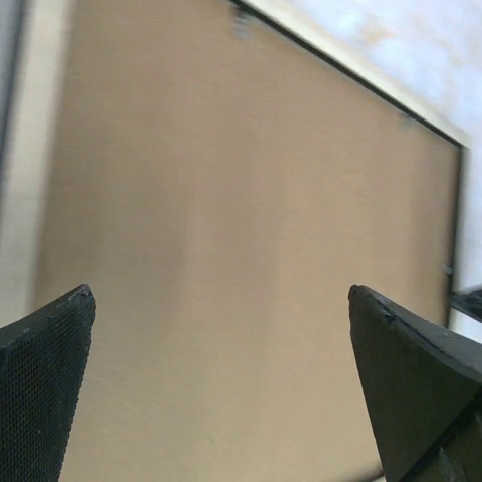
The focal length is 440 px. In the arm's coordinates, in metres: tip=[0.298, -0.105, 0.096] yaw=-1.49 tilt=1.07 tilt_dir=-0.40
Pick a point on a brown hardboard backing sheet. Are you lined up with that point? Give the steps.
Brown hardboard backing sheet: at (251, 190)
Spot straight below the gripper: (113, 283)
Error right in the picture ≈ 0.092 m
Error up in the picture ≈ 0.054 m
Picture right, in the arm's axes = (cos(yaw), sin(yaw)) = (cos(-1.49), sin(-1.49)) = (0.081, -0.997)
Picture up, in the arm's axes = (-sin(yaw), cos(yaw)) = (0.997, 0.081)
Move = error right × picture right + error up × picture up = 0.092 × (0.081, -0.997) + 0.054 × (0.997, 0.081) = (0.061, -0.087) m
Goal = tip + move = (0.298, -0.105) + (0.061, -0.087) = (0.359, -0.192) m
Distance to move = √(0.061² + (-0.087)²) = 0.106 m
Lined up (within 0.02 m)? 0.106 ≥ 0.02, so no
